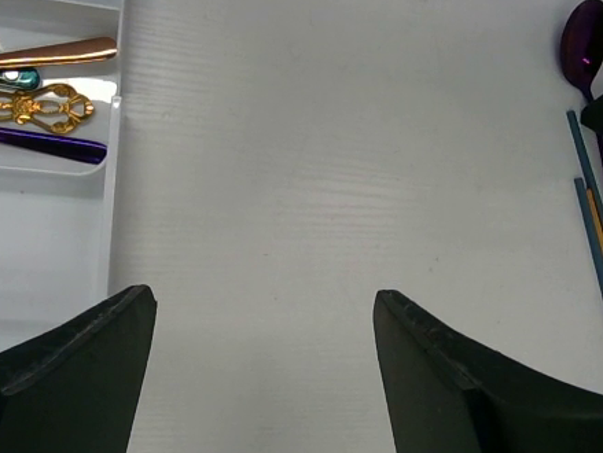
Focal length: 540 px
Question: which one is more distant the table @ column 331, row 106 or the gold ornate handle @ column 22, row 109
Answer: The table

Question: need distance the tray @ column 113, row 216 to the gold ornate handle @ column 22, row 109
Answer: 0.069 meters

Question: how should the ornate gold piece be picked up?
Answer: grip it gently by its decorated end and lift it straight up without knocking the pieces beside it.

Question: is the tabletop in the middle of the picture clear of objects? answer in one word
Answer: yes

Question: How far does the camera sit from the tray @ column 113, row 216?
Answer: 0.280 meters

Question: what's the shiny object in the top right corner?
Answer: a dark purple spoon

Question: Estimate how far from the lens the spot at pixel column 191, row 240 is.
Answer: 0.293 meters

